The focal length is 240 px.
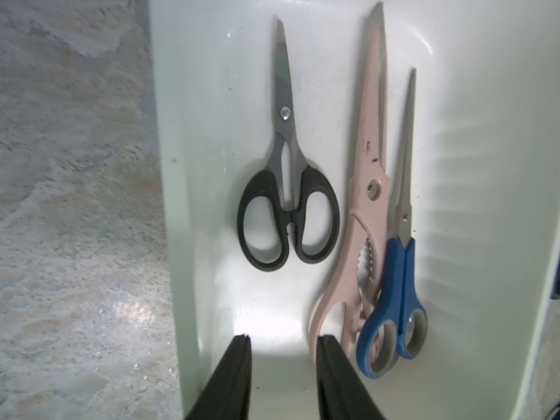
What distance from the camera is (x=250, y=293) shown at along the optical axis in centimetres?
13.4

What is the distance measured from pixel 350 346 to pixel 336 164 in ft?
0.357

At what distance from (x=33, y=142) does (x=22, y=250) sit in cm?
4.6

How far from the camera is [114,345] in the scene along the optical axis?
123 millimetres

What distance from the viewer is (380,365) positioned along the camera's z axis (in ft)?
0.489

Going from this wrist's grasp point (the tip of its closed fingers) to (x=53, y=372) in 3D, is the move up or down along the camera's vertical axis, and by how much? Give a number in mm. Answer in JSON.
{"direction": "down", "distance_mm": 24}

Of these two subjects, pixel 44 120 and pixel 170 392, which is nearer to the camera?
pixel 44 120

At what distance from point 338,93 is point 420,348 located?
16.3 centimetres

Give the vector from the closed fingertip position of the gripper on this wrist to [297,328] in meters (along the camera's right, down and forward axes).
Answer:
(0.009, 0.019, 0.053)

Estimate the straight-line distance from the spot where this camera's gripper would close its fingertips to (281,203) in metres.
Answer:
0.065

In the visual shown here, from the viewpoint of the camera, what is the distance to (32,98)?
10.0cm

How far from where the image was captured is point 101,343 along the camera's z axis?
0.121 metres

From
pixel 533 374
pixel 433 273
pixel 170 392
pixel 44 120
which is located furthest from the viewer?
pixel 533 374

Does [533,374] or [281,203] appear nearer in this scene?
[281,203]

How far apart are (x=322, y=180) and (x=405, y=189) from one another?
5.5cm

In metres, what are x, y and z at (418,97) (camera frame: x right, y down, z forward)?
(0.084, -0.064, 0.141)

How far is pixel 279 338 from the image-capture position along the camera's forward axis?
0.473 feet

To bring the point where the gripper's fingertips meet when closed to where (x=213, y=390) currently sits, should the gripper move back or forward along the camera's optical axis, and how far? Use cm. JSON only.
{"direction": "back", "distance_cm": 2.9}

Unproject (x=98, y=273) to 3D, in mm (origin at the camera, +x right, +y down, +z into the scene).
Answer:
(-88, 29, 116)

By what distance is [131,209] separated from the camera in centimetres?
11.5

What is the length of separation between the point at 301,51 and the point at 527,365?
188 millimetres

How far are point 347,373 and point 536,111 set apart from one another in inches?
5.33

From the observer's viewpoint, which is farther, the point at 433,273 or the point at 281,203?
the point at 433,273

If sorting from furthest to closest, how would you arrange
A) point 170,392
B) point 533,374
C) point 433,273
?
point 533,374 > point 433,273 > point 170,392

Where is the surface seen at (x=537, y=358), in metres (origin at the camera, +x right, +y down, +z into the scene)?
(0.270, 0.146, 0.239)

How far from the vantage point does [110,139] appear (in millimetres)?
108

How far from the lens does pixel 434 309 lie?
6.17 inches
